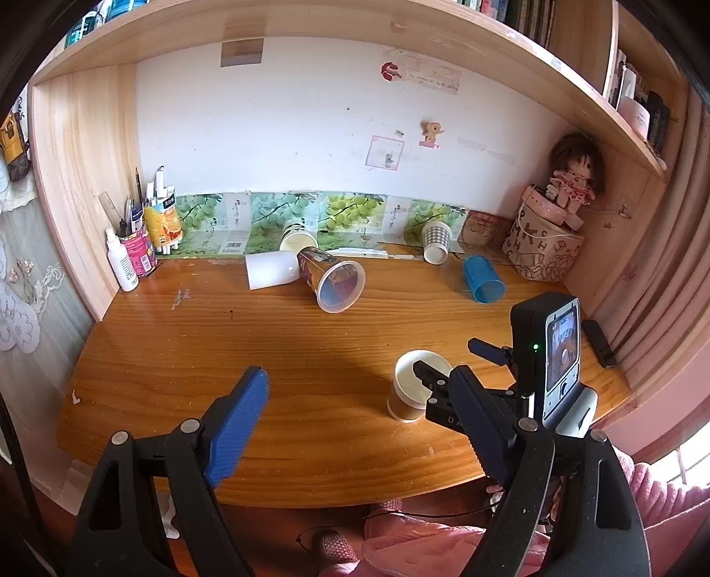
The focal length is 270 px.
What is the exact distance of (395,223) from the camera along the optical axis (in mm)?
635

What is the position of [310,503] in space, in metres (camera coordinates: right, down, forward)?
(-0.050, 0.227, 0.233)

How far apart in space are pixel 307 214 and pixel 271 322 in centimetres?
28.6

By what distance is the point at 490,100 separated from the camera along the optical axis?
42.7 cm

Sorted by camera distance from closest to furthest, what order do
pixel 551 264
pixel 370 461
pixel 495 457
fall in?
pixel 495 457
pixel 370 461
pixel 551 264

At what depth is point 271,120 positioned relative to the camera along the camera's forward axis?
431mm

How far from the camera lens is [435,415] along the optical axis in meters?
0.20

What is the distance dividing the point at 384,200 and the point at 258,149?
0.978 feet

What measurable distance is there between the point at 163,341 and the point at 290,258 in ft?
0.84

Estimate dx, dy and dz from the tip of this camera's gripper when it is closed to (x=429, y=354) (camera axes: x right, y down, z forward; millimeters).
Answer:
(86, 33, 175)

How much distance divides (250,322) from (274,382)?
0.376ft

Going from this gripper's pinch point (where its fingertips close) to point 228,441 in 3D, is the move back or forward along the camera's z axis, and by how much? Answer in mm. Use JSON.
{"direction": "back", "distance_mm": 57}

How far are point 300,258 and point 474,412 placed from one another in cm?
41.4

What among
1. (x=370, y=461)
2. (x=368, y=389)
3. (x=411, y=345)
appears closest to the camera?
(x=370, y=461)

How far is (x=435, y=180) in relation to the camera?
567mm

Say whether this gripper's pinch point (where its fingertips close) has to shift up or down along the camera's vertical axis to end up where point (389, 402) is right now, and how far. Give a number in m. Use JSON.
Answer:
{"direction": "down", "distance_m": 0.097}

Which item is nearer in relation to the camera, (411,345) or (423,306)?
(411,345)

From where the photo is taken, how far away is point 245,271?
491 millimetres

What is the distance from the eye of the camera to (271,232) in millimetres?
597

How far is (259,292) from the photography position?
0.46 metres

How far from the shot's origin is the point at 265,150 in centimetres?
47.3

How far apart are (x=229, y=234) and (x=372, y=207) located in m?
0.34

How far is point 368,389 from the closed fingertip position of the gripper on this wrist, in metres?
0.24

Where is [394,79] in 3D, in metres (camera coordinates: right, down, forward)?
(0.075, -0.419, 0.400)

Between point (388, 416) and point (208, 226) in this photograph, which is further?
point (208, 226)

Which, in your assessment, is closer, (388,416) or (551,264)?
(388,416)

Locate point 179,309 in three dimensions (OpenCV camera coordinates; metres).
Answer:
(-0.304, 0.022, 0.399)
